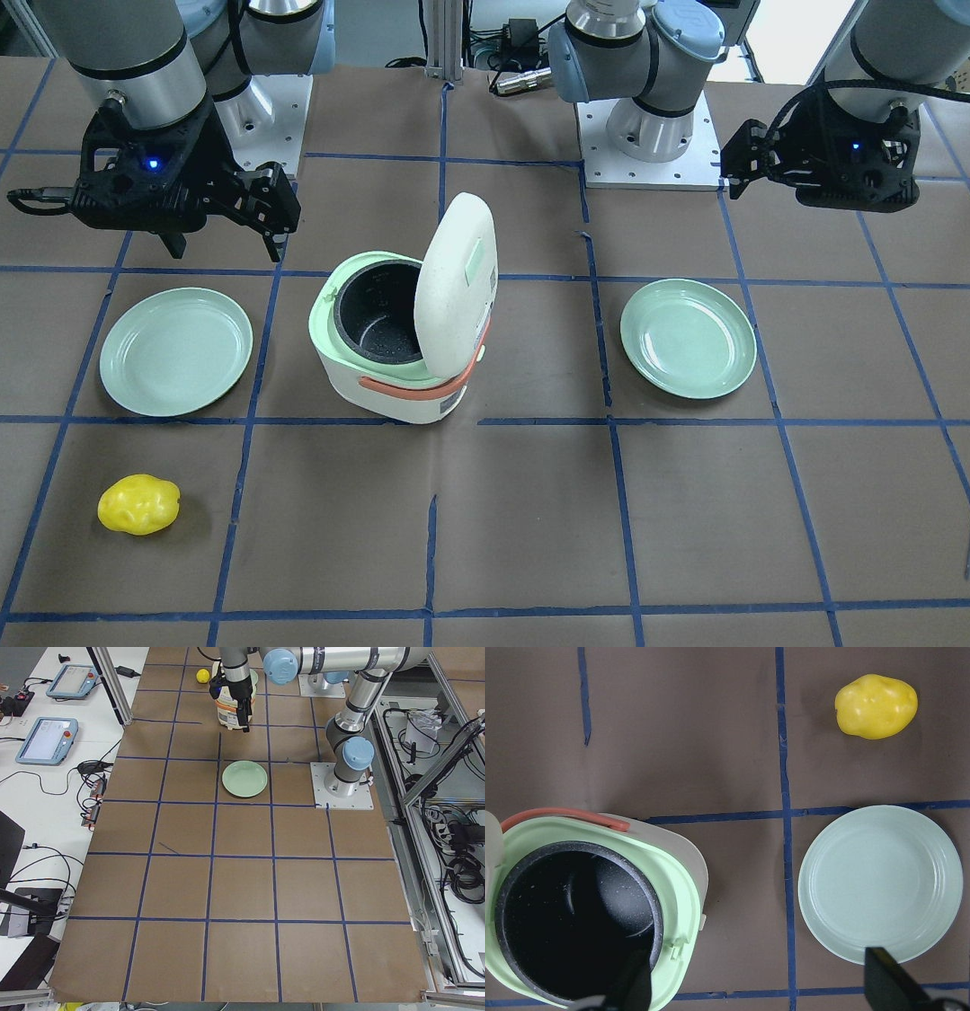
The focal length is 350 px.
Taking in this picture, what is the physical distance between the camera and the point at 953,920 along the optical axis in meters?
0.437

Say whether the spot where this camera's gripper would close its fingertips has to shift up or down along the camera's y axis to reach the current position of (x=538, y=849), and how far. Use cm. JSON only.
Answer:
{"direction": "up", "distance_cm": 4.2}

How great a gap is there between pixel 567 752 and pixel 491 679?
0.133 meters

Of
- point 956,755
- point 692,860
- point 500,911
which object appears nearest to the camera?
point 500,911

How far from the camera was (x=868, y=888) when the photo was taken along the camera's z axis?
17.48 inches

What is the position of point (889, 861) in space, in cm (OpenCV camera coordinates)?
(19.8, 4.5, 44.1)

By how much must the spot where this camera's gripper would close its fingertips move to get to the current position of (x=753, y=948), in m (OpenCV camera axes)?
(0.017, 0.100, 0.302)

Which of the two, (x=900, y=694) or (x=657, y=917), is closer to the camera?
(x=657, y=917)

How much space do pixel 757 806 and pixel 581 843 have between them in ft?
0.759

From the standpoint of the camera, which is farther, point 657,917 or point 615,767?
point 615,767

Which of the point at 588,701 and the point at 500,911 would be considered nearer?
the point at 500,911

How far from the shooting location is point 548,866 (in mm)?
313

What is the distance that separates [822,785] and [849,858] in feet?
0.319

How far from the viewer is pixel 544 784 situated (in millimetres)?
449

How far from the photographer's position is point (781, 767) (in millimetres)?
440

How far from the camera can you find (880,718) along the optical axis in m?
0.390

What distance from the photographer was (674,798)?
0.446 meters

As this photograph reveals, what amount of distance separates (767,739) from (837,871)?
187 mm

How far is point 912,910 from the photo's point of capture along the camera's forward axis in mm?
445

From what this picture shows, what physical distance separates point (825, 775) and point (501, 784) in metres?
0.414

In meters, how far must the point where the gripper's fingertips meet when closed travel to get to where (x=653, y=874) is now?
0.138

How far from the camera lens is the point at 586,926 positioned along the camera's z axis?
0.387 m

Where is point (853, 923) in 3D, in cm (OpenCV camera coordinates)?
(15.5, 12.3, 44.7)

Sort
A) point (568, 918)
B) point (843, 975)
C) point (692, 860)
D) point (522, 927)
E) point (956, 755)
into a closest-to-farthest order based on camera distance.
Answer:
point (522, 927) < point (692, 860) < point (568, 918) < point (956, 755) < point (843, 975)

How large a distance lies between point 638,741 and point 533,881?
21.5 cm

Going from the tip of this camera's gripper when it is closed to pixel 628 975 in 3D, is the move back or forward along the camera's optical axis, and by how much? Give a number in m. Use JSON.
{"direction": "back", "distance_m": 0.035}

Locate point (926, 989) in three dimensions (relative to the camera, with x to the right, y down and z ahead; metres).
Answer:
(0.259, 0.217, 0.462)
